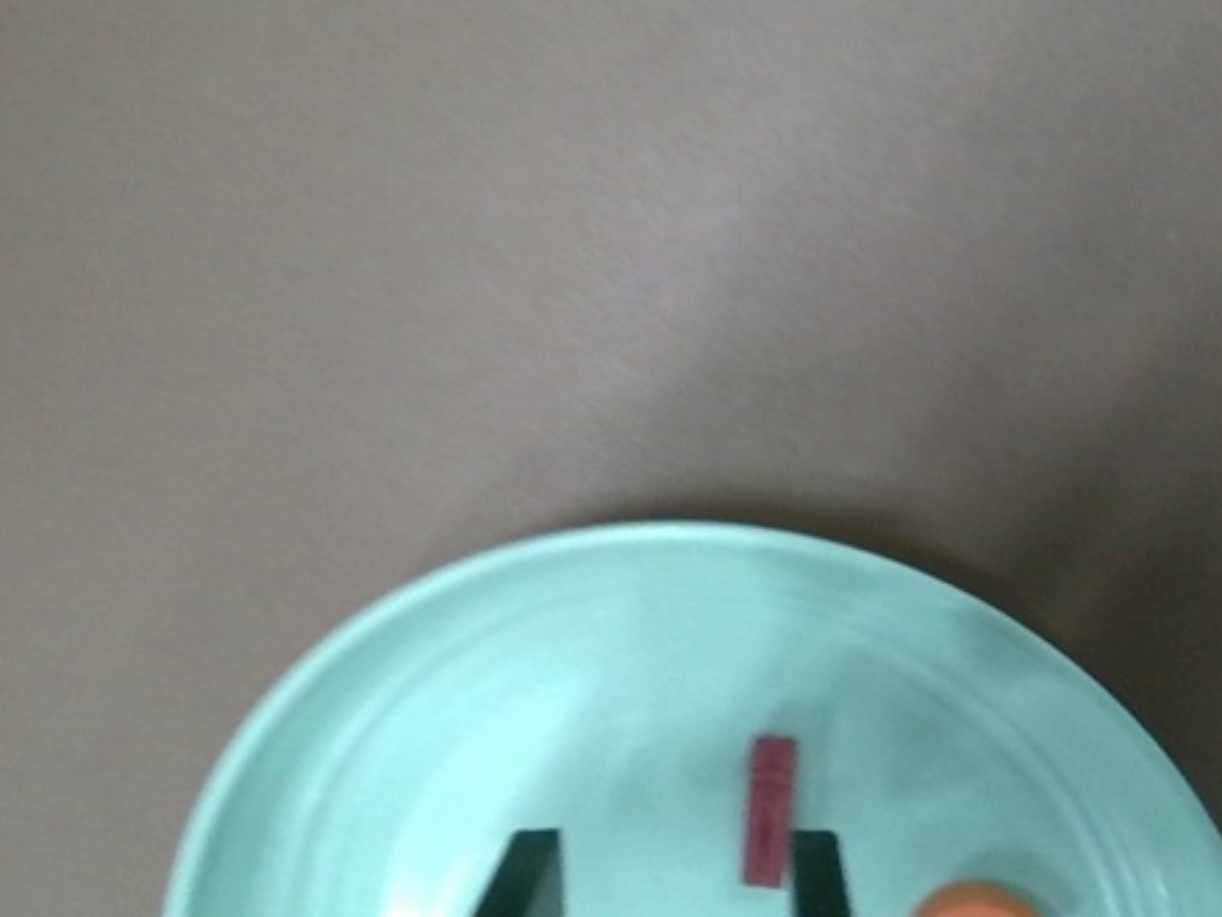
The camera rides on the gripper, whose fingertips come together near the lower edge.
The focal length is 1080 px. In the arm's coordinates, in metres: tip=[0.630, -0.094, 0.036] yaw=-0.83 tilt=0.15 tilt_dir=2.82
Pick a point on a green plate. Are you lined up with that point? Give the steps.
Green plate: pixel (579, 682)
Going straight down, the gripper lands at: (708, 788)
Error right in the picture ≈ -0.024 m
Error up in the picture ≈ 0.021 m
Picture right, in the arm's axes = (cos(yaw), sin(yaw)) = (cos(-0.83), sin(-0.83)) = (0.675, -0.738)
Picture up, in the arm's axes = (-sin(yaw), cos(yaw)) = (0.738, 0.675)
Move = error right · picture right + error up · picture up = -0.024 · (0.675, -0.738) + 0.021 · (0.738, 0.675) = (-0.001, 0.032) m
Target = tip + move = (0.630, -0.094) + (-0.001, 0.032) = (0.629, -0.062) m
Length of the move = √((-0.001)² + 0.032²) = 0.032 m
Lined up (within 0.02 m)? 0.032 ≥ 0.02, so no
